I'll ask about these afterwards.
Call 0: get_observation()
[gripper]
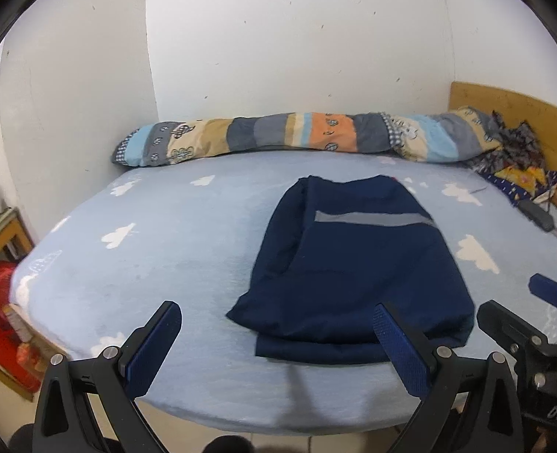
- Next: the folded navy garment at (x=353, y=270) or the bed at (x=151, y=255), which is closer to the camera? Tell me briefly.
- Closer: the folded navy garment
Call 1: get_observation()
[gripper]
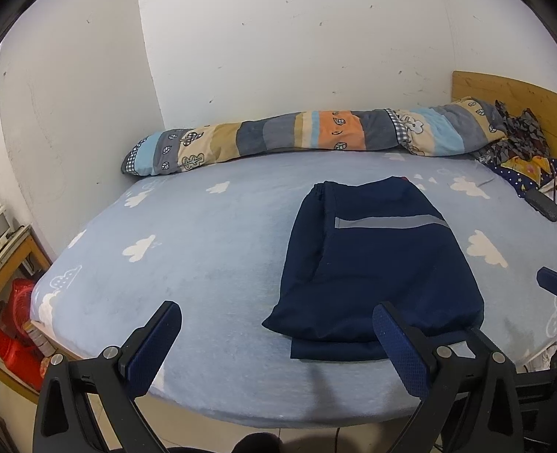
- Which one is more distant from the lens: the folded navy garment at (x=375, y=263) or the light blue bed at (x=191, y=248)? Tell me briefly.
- It would be the light blue bed.
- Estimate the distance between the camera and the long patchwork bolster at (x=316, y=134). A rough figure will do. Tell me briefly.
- The depth is 762 mm.
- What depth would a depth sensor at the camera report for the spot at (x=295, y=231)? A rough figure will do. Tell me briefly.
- Close to 328 mm.
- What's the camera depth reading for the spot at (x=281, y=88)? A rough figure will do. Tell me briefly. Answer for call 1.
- I'd say 1118 mm.
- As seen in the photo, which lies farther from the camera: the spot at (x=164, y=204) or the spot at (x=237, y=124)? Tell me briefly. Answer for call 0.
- The spot at (x=237, y=124) lies farther out.
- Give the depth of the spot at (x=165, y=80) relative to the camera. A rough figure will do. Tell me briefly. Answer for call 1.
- Roughly 1079 mm from the viewpoint.
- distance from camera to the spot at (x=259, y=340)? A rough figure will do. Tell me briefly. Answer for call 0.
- The spot at (x=259, y=340) sits about 188 mm away.
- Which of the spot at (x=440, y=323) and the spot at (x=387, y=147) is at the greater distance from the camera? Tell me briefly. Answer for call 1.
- The spot at (x=387, y=147), I'd say.
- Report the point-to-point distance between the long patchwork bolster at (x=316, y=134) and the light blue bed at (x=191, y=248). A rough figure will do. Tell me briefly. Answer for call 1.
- Somewhere around 591 mm.
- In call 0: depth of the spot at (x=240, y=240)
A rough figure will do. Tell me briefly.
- I'd estimate 367 mm.
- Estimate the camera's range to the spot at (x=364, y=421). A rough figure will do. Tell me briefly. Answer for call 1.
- The spot at (x=364, y=421) sits about 161 mm away.
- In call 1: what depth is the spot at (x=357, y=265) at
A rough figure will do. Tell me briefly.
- It's about 271 mm away.
